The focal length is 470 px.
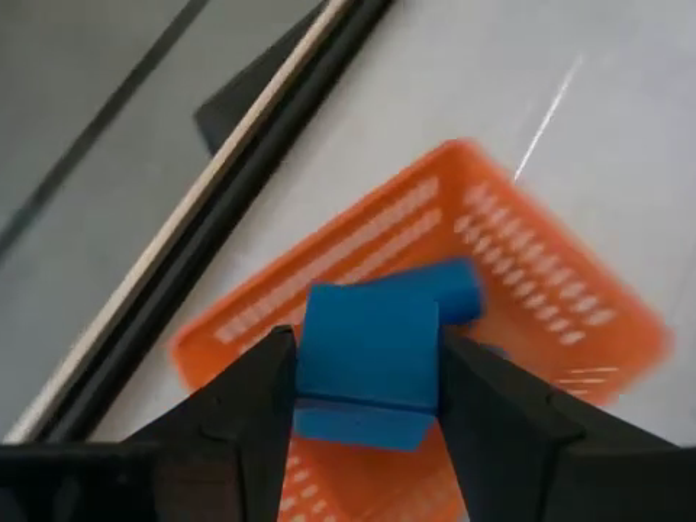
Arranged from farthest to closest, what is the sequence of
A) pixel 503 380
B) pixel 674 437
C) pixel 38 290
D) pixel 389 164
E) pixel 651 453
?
pixel 38 290, pixel 389 164, pixel 674 437, pixel 503 380, pixel 651 453

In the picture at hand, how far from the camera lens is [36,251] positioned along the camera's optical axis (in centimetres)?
129.1

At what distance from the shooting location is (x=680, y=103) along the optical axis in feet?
0.84

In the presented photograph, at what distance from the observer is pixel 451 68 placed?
284 millimetres

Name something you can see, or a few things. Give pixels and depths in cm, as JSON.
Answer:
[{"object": "blue chunky block", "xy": [371, 363], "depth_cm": 9.7}]

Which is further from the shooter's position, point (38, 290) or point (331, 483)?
point (38, 290)

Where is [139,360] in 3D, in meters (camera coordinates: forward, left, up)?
(0.251, 0.115, -0.055)

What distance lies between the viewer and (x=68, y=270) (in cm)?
125.3

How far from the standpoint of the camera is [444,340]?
9.9 cm

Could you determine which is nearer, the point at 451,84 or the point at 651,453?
the point at 651,453

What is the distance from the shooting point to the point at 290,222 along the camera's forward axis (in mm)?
264

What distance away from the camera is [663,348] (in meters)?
0.16

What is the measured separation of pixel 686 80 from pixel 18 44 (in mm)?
1993

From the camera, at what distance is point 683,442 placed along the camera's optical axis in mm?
201

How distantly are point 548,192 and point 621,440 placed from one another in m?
0.21

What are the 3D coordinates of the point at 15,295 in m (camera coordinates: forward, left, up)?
(1.254, 0.934, -0.096)

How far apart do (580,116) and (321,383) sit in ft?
0.77

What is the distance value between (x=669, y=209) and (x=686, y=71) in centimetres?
8.4
